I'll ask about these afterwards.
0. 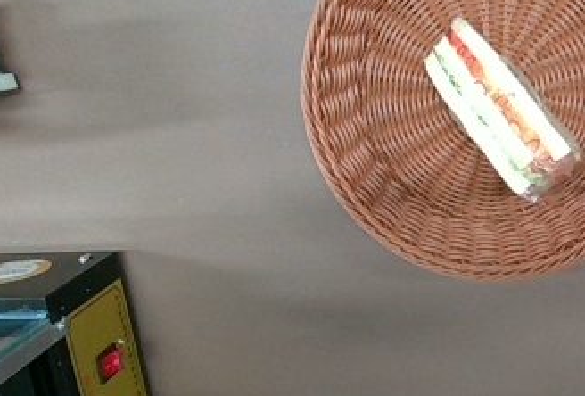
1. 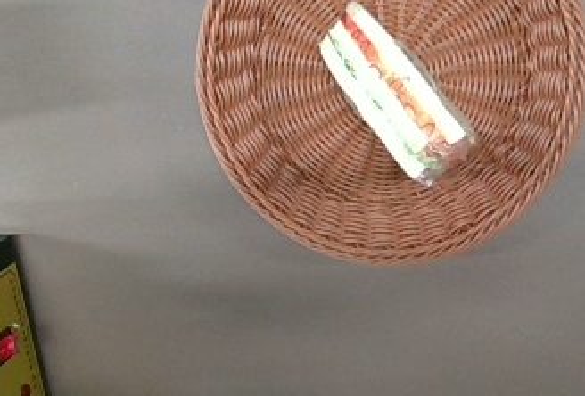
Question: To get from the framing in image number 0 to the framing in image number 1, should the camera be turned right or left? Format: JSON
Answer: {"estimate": "right"}

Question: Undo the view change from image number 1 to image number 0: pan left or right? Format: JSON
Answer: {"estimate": "right"}

